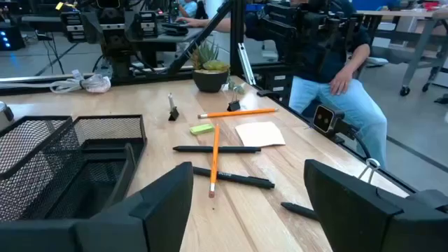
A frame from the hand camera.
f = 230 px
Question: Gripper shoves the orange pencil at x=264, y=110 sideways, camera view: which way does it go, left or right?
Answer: right

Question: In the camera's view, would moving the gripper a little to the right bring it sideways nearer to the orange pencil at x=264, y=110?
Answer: yes

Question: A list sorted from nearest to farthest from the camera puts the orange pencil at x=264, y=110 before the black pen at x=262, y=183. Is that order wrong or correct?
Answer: wrong

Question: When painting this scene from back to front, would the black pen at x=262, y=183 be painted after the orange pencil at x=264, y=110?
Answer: yes

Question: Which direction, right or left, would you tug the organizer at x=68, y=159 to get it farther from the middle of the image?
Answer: left

